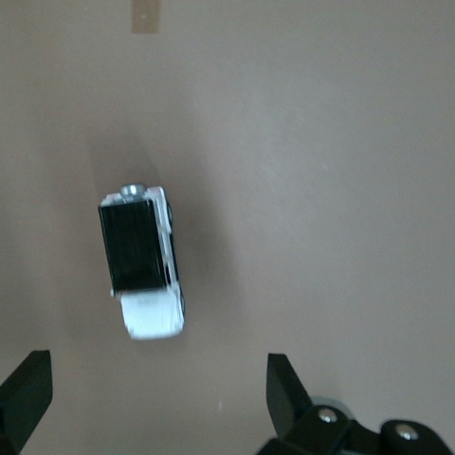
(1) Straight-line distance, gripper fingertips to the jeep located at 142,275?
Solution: around 9.4 cm
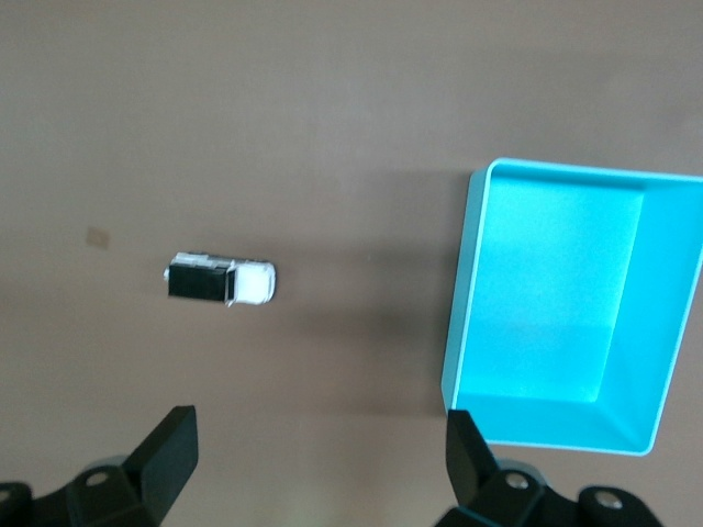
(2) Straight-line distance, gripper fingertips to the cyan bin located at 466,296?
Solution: around 34.0 cm
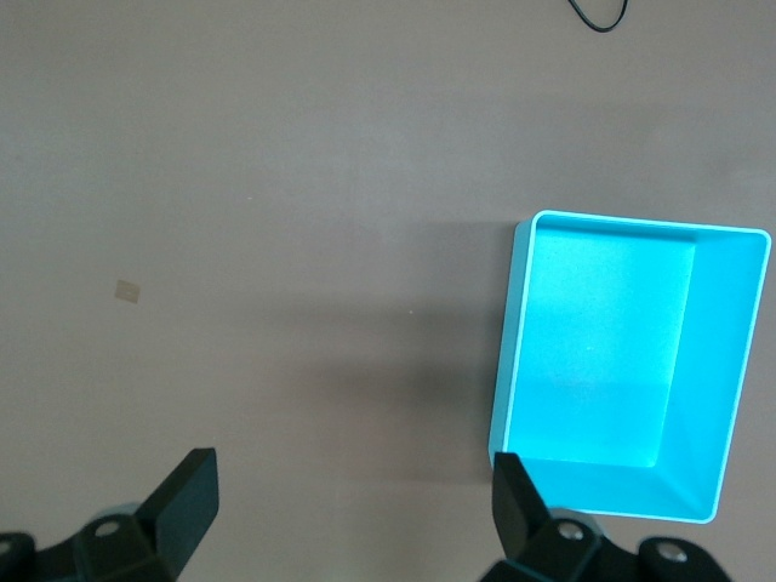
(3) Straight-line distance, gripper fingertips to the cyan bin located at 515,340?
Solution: around 36.0 cm
